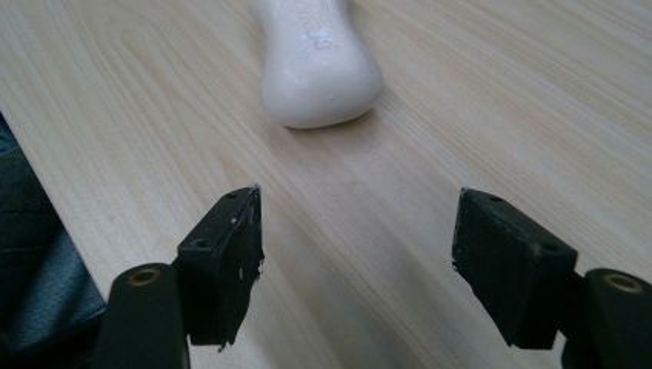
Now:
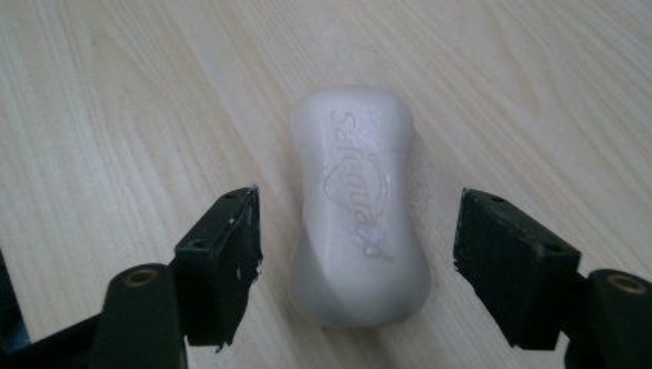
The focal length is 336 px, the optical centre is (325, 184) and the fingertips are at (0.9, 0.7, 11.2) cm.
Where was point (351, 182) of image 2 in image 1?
[298, 6]
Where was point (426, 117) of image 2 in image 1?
out of view
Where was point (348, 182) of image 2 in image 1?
[295, 7]
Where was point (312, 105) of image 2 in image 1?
out of view
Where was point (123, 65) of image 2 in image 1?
[106, 1]
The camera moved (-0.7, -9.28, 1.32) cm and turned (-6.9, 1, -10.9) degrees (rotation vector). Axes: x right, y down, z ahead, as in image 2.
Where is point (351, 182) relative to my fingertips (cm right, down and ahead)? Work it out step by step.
Same point in image 1: (298, 6)
Lens distortion: small
Corrected for the turn = (298, 6) rotated by (6.9, -1, 10.9) degrees = (331, -52)
Shift in y = -52 − 182 = -234 px
Pixels from centre = -52 − 184 = -236 px
Depth = (focal length × move down − pixels from centre × move ahead) ÷ shift = (336 × (-9.28) − (-236) × 1.32) ÷ (-234) = (-3118.08 − (-311.52)) ÷ (-234) = -2806.56 ÷ (-234) = 12.0 cm
Right of the camera = (x − centre x) × depth ÷ focal length = (351 − 325) × 12.0 ÷ 336 = 0.9 cm
Down from the camera = (y − centre y) × depth ÷ focal length = (182 − 184) × 12.0 ÷ 336 = -0.1 cm
Offset = (right, down, depth) − fingertips = (0.9, -0.1, 12.0) − (0.9, 0.7, 11.2) = (0.0, -0.8, 0.8) cm
Would the fingertips close on that exact spot? maybe
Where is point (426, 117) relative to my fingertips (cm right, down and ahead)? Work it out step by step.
Same point in image 1: out of view, so can't triangulate
Depth ≈ 16.1 cm
Right of the camera = (x − centre x) × depth ÷ focal length = (426 − 325) × 16.1 ÷ 336 = 4.8 cm
Down from the camera = (y − centre y) × depth ÷ focal length = (117 − 184) × 16.1 ÷ 336 = -3.2 cm
Offset = (right, down, depth) − fingertips = (4.8, -3.2, 16.1) − (0.9, 0.7, 11.2) = (3.9, -3.9, 4.9) cm
Would the fingertips close on that exact spot? no
